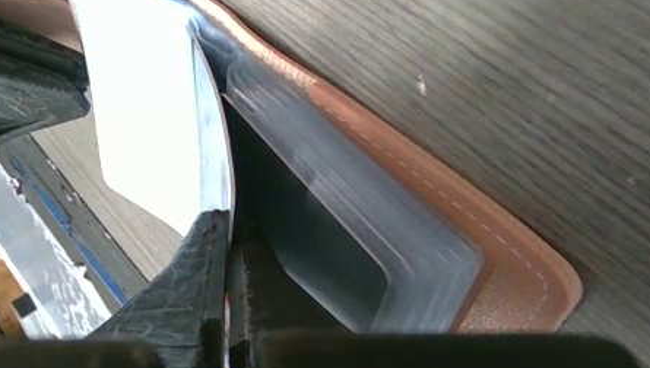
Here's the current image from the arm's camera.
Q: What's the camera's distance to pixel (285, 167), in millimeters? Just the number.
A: 124
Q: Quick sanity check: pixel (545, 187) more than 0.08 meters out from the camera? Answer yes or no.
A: yes
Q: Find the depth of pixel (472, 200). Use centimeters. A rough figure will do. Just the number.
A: 11
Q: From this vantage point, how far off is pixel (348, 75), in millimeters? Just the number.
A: 117
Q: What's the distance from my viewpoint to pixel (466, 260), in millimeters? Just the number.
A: 106
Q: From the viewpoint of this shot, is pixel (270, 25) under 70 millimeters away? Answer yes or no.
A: no
